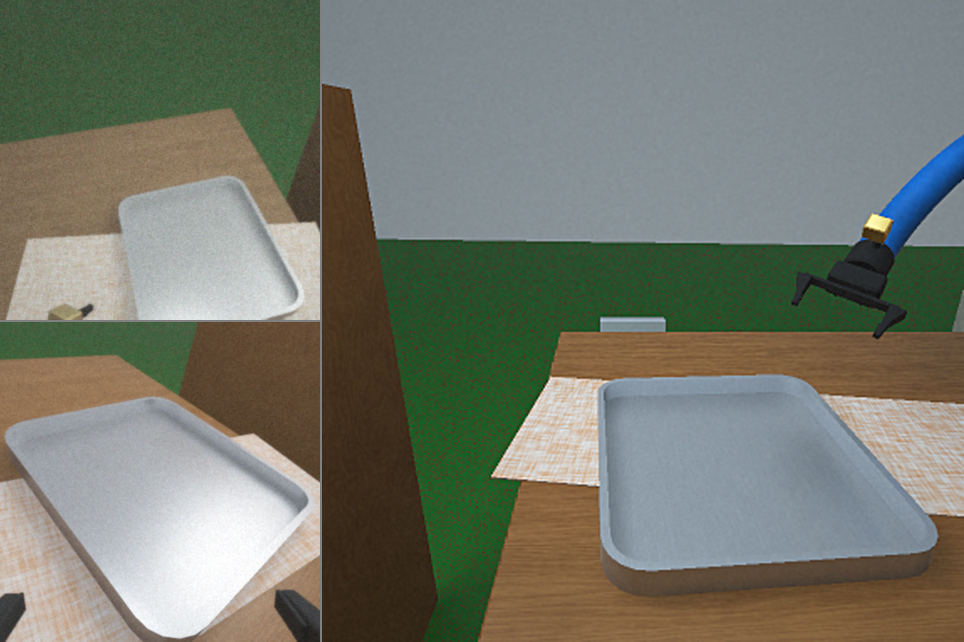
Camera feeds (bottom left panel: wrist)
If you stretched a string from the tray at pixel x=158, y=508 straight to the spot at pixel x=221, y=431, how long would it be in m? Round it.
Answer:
0.25
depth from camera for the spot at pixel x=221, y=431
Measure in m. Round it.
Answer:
0.47
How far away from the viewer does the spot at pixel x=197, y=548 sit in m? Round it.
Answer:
0.26
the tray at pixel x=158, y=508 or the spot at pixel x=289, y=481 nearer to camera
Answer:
tray at pixel x=158, y=508
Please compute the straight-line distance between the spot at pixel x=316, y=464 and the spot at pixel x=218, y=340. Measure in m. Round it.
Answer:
0.44
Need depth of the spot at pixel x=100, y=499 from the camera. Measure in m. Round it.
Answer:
0.28
